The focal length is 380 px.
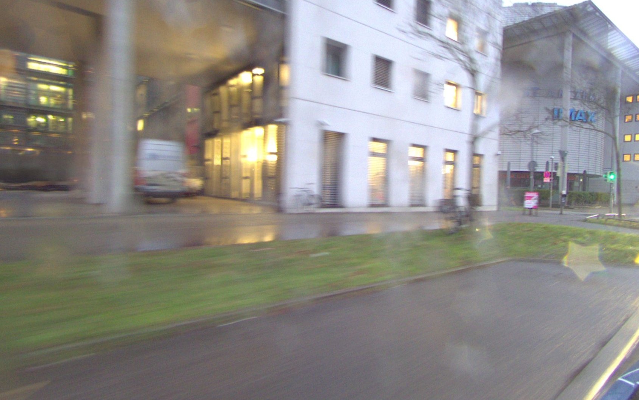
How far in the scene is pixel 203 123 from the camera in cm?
2492

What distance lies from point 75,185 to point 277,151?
374 inches

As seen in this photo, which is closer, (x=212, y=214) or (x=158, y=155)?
(x=212, y=214)

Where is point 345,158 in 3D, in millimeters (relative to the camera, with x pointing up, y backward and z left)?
(1630, -15429, -1094)

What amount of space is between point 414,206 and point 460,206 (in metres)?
8.55

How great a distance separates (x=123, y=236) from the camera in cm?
719

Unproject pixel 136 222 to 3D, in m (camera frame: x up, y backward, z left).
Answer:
(-0.52, -9.34, 4.48)

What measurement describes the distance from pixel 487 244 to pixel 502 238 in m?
0.94

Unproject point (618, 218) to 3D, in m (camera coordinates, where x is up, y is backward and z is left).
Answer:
(-0.84, -17.18, -13.89)

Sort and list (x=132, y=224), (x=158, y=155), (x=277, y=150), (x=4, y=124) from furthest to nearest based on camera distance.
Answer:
(x=4, y=124)
(x=277, y=150)
(x=158, y=155)
(x=132, y=224)

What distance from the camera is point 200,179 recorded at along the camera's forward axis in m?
21.9

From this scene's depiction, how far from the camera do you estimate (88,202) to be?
1455 centimetres

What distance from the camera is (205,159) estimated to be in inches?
987

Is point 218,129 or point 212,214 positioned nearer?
point 212,214

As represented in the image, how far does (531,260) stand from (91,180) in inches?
589

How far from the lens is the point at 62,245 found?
242 inches

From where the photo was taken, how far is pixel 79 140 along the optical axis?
20.3m

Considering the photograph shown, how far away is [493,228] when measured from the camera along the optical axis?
10.7 meters

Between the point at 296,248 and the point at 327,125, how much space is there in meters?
8.67

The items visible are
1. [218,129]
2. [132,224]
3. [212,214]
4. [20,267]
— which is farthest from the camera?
[218,129]

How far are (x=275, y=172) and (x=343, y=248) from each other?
11.2m

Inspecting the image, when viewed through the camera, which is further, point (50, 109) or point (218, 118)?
point (50, 109)

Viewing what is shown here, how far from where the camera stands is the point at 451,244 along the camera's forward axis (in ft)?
26.7
